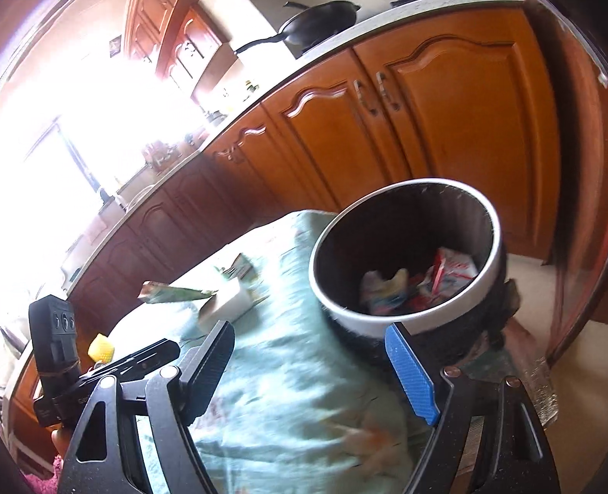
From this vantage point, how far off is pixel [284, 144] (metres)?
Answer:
Its depth is about 0.854 metres.
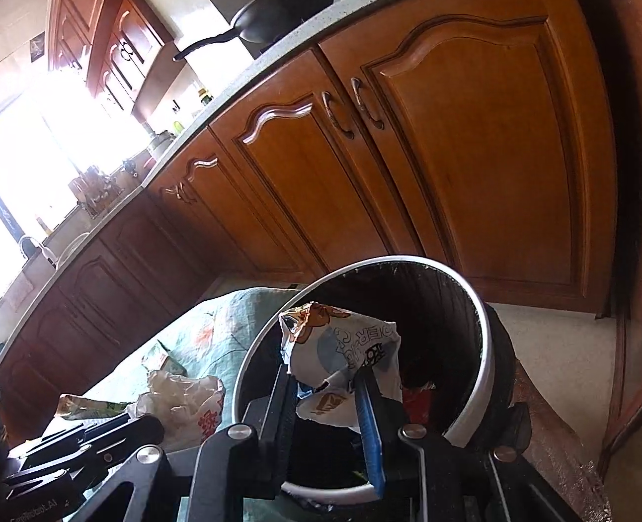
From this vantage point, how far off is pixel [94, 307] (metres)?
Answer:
Its depth is about 1.181 metres.
